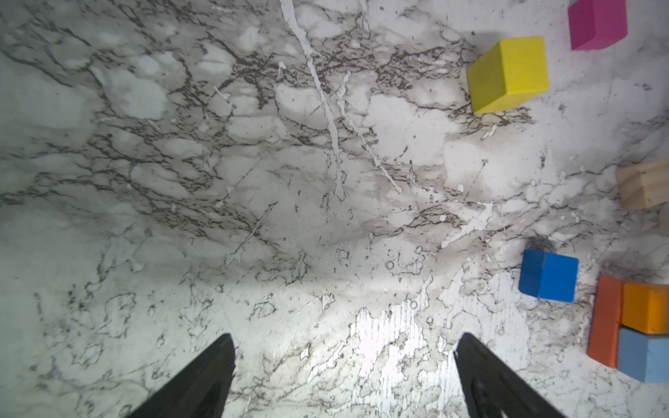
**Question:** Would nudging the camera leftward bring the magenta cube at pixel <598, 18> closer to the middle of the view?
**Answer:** no

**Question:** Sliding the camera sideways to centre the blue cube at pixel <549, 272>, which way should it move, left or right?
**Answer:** right

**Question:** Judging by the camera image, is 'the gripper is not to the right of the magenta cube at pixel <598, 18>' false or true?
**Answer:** true

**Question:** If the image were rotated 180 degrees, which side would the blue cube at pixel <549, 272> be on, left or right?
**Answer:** left

